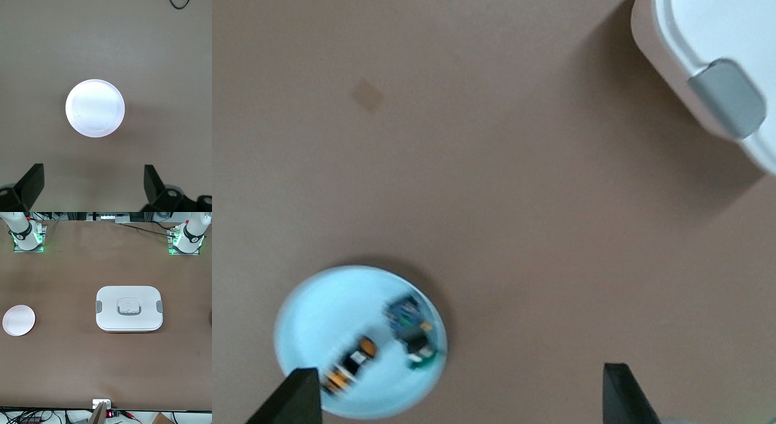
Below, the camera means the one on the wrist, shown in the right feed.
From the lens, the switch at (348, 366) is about 53 cm away.
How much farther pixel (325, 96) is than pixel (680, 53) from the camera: 13 cm.
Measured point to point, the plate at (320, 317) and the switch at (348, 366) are 6 cm apart.
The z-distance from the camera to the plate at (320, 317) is 55 cm.
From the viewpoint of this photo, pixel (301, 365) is 56 cm away.
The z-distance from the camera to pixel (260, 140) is 50 cm.
